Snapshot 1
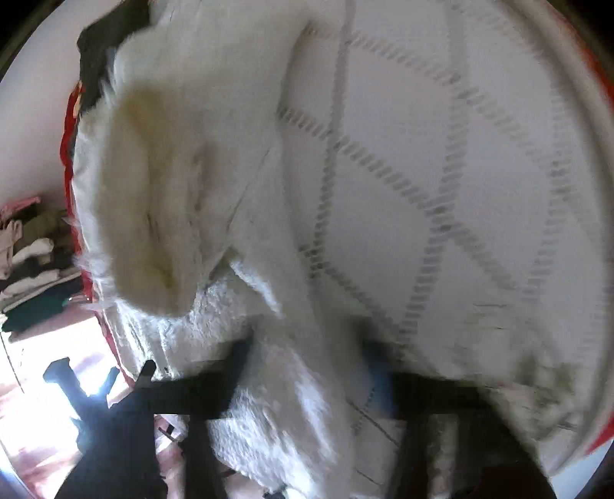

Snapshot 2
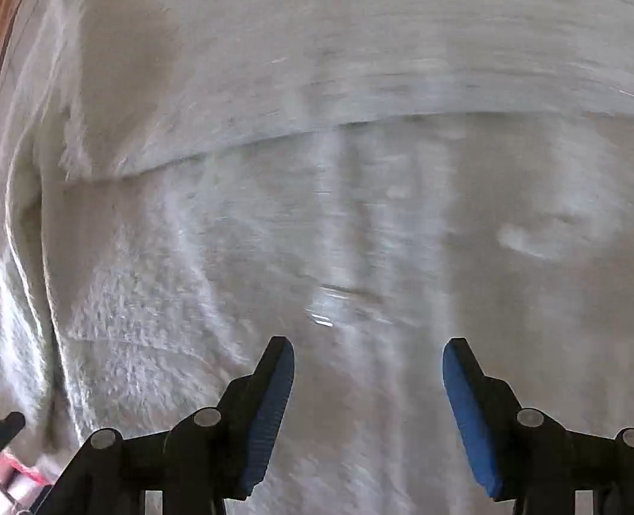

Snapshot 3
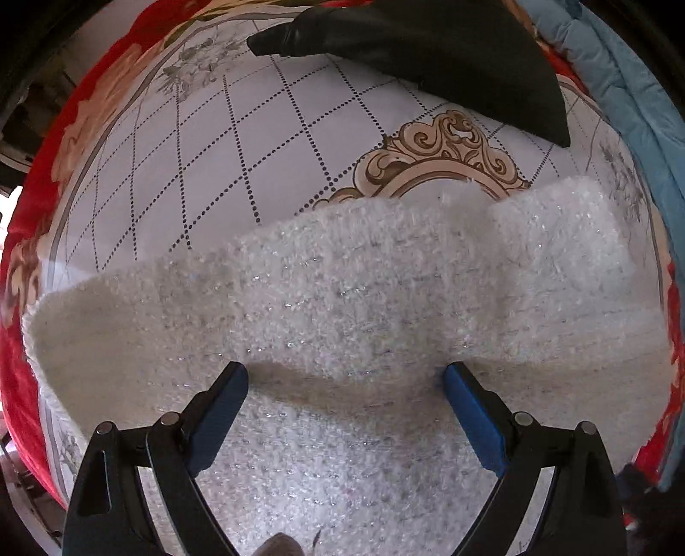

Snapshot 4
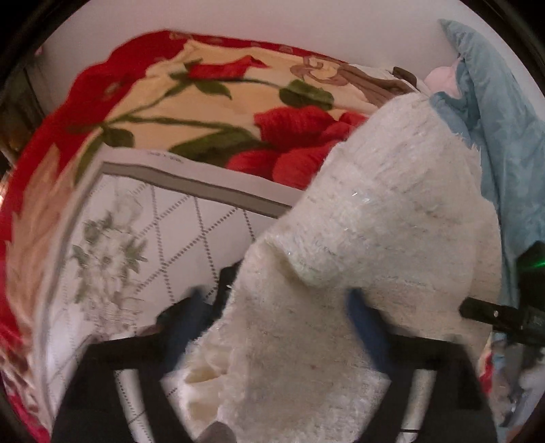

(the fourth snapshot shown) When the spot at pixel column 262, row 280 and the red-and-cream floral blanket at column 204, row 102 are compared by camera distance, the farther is the red-and-cream floral blanket at column 204, row 102.
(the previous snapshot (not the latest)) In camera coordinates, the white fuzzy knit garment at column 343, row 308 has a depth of 12.9 cm.
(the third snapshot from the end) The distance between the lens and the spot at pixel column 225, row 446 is 7.7 cm.
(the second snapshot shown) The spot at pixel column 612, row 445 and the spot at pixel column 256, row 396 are 9.1 cm apart.
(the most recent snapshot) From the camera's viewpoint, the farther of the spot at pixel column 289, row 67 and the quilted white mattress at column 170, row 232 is the spot at pixel column 289, row 67.
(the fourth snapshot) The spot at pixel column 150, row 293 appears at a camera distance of 20.2 cm.
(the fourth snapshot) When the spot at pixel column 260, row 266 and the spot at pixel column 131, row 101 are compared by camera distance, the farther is the spot at pixel column 131, row 101.
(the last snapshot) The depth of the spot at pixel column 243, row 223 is 25.6 cm.
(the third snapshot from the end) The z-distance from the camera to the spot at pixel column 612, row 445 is 5.6 cm.
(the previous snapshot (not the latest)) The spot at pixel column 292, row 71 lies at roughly 19.0 cm from the camera.
